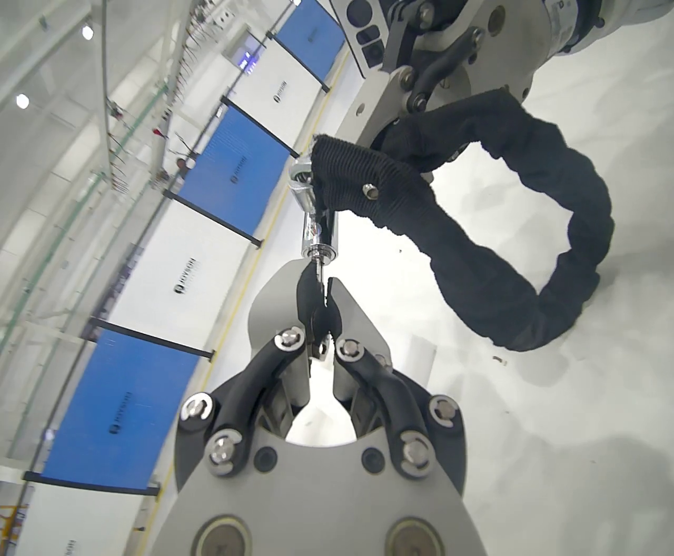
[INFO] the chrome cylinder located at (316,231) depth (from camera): 130 mm
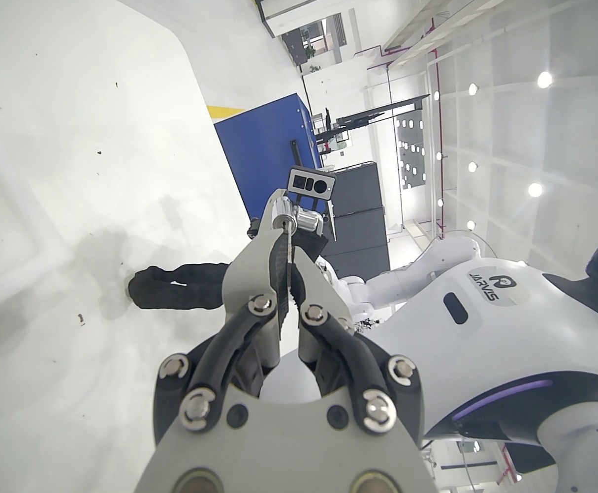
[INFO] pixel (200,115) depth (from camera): 545 mm
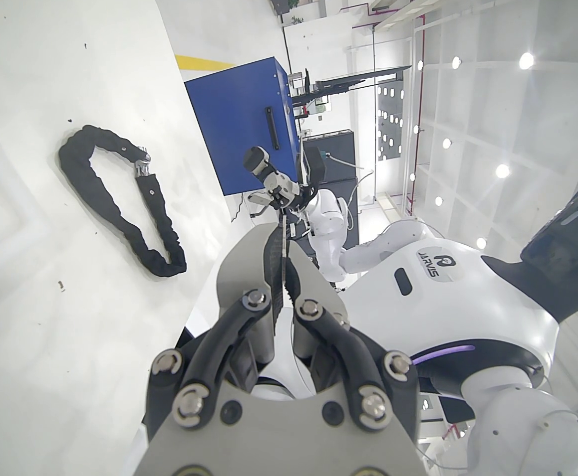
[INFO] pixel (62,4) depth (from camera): 265 mm
